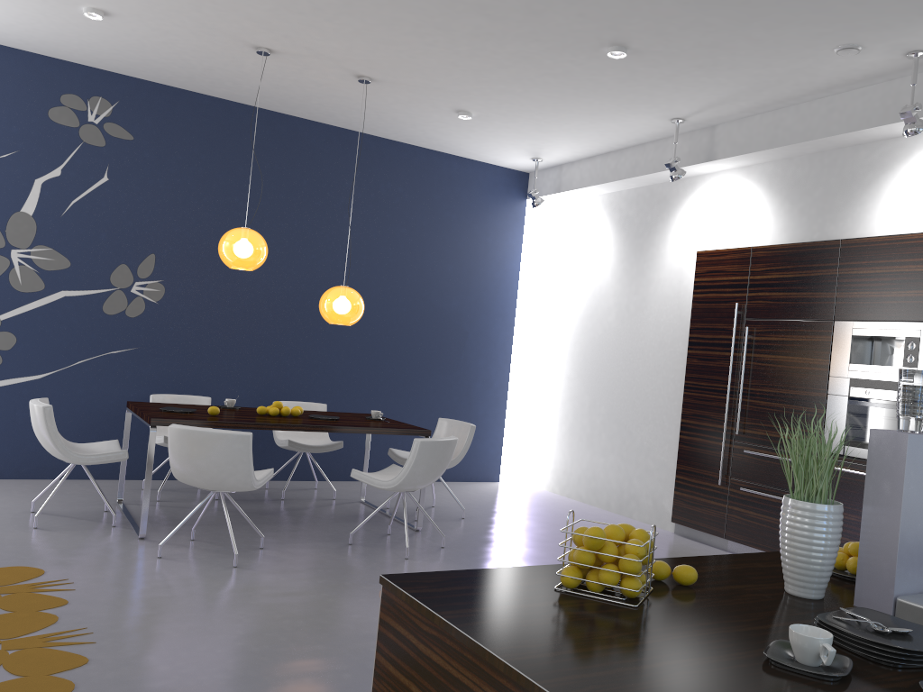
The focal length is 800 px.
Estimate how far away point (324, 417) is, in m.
6.220
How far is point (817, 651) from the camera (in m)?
1.506
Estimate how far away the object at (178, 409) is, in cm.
571.0
